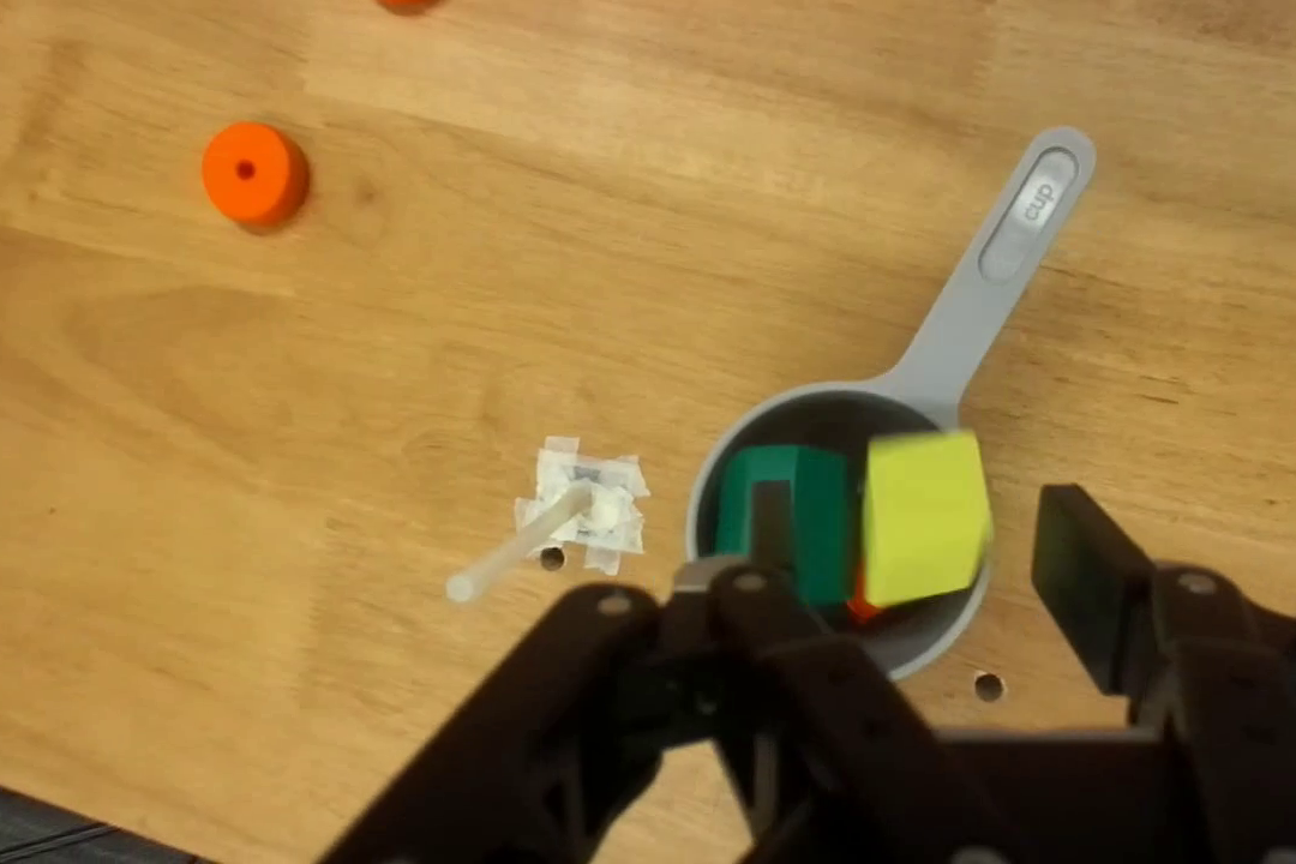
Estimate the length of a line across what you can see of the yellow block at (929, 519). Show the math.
True size ≈ 2.9 cm
Opposite edges: (861, 524), (991, 516)
Apparent size = √((991 − 861)² + (524 − 516)²) = 130 px
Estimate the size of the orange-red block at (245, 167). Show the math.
True size ≈ 3.9 cm
Opposite edges: (210, 139), (299, 210)
Apparent size = √((299 − 210)² + (210 − 139)²) = 114 px
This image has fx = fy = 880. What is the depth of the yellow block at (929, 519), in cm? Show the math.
Distance from the camera = focal length × true size / apparent size = 880 × 2.9 / 130 = 19.6 cm
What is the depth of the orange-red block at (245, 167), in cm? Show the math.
Distance from the camera = focal length × true size / apparent size = 880 × 3.9 / 114 = 30.1 cm
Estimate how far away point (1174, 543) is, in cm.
28.9
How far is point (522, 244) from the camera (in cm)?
31.8
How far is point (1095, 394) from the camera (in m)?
0.292
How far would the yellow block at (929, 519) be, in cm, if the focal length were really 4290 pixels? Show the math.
Distance from the camera = focal length × true size / apparent size = 4290 × 2.9 / 130 = 95.7 cm
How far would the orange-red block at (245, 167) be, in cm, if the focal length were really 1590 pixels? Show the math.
Distance from the camera = focal length × true size / apparent size = 1590 × 3.9 / 114 = 54.4 cm
